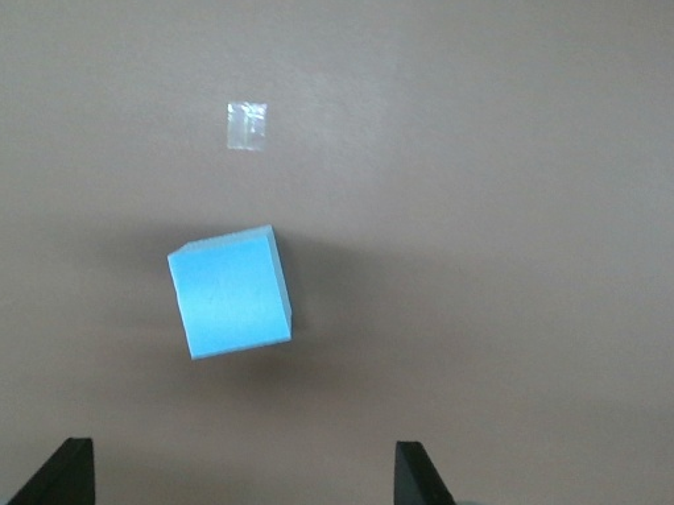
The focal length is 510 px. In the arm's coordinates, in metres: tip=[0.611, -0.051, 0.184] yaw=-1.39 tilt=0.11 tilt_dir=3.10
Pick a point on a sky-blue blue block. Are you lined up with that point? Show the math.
Sky-blue blue block: pixel (235, 305)
Going straight down, the gripper lands at: (265, 321)
Gap right in the picture ≈ -0.017 m
Gap up in the picture ≈ 0.010 m
Picture right, in the arm's axes = (cos(yaw), sin(yaw)) = (cos(-1.39), sin(-1.39)) = (0.180, -0.984)
Picture up, in the arm's axes = (-sin(yaw), cos(yaw)) = (0.984, 0.180)
Move = gap right × picture right + gap up × picture up = -0.017 × (0.180, -0.984) + 0.010 × (0.984, 0.180) = (0.007, 0.019) m
New position = tip + move = (0.611, -0.051) + (0.007, 0.019) = (0.618, -0.032) m
Distance to move = √(0.007² + 0.019²) = 0.02025 m
Lined up (within 0.02 m)? 0.02025 ≥ 0.02, so no
